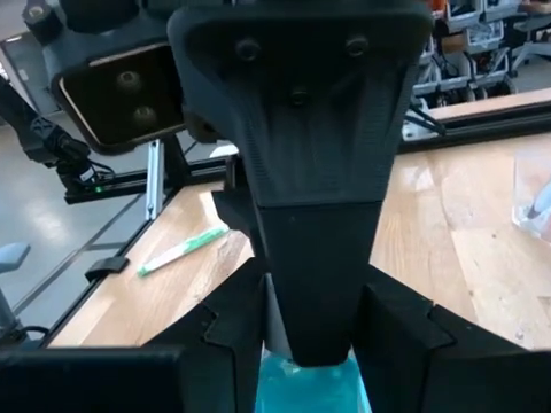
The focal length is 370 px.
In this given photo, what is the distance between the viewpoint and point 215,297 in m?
0.077

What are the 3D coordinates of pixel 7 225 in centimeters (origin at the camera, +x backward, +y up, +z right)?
(-308.8, -16.2, -229.6)

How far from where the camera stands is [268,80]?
3.24 inches

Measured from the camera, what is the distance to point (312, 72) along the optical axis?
82 millimetres

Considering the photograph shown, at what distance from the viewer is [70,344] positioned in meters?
0.385

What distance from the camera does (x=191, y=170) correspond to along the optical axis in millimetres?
704

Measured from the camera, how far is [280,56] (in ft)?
0.262

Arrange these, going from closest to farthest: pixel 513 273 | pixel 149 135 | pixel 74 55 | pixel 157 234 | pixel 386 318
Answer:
pixel 386 318 < pixel 74 55 < pixel 149 135 < pixel 513 273 < pixel 157 234

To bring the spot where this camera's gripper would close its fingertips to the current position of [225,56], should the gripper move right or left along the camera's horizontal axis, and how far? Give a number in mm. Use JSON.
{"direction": "left", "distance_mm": 19}

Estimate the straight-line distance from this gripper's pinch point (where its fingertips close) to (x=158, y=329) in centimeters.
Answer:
31.0

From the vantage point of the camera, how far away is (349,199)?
8.3 centimetres

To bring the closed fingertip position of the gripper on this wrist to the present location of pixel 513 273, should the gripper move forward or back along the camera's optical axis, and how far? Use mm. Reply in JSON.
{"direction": "forward", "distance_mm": 212}

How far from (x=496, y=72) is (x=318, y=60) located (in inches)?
89.30

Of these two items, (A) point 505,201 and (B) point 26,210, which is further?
(B) point 26,210

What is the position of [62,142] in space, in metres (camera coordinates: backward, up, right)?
(-0.684, 0.120, -0.401)

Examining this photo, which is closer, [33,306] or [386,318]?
[386,318]

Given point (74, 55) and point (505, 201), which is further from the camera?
point (505, 201)

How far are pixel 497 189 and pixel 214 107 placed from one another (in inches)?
17.21

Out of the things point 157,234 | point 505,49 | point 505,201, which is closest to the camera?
point 505,201

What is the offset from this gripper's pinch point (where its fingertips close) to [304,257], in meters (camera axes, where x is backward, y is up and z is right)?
(0.026, 0.007, -0.001)

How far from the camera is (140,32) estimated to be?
0.395 ft

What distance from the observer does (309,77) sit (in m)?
0.083

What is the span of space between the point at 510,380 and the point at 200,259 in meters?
0.440

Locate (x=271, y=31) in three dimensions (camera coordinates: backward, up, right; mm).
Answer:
(-76, 36, -1)

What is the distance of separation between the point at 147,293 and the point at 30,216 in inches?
132.46

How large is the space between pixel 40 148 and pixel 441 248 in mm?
682
